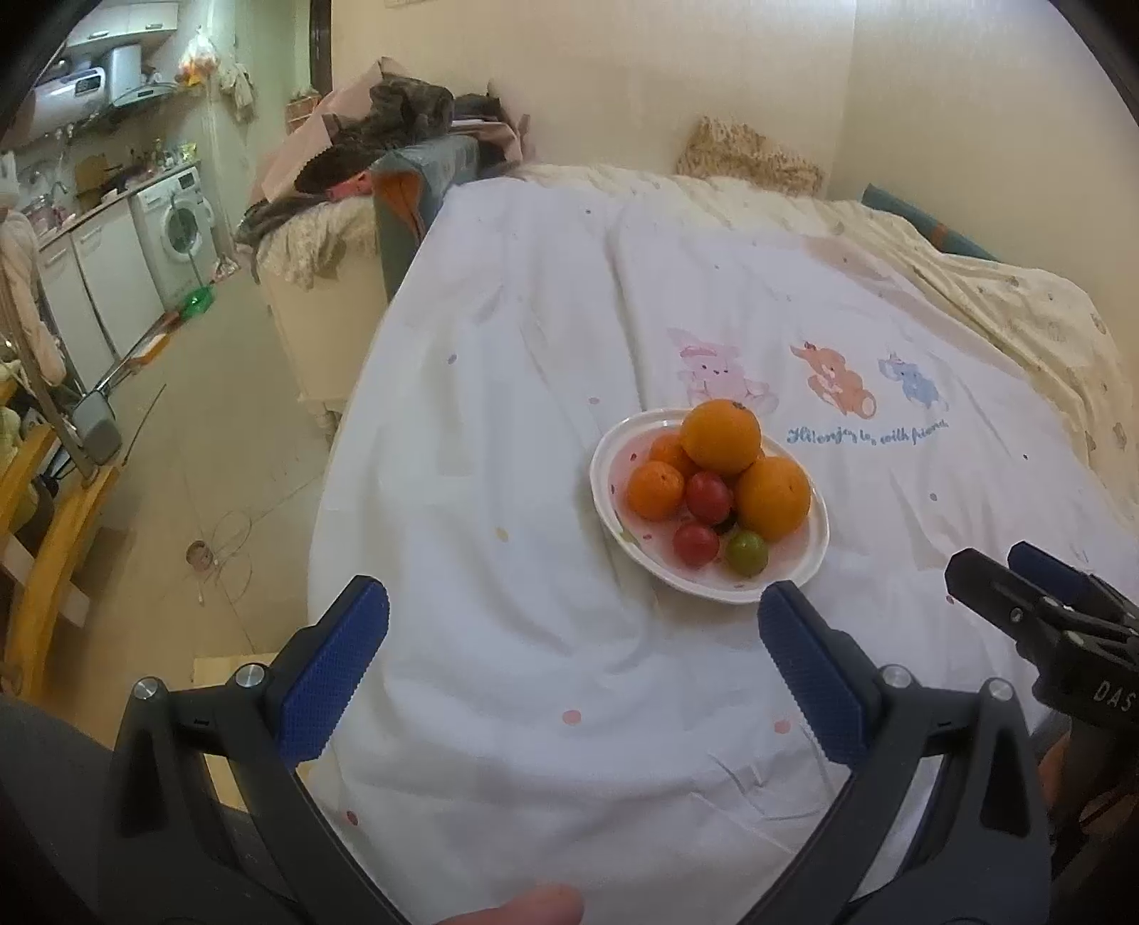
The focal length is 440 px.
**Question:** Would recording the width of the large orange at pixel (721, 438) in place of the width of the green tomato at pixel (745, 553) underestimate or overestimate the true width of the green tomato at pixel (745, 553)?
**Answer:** overestimate

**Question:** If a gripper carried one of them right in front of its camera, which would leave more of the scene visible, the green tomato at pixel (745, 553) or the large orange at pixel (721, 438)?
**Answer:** the green tomato

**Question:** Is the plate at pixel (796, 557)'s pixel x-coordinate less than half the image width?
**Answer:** no

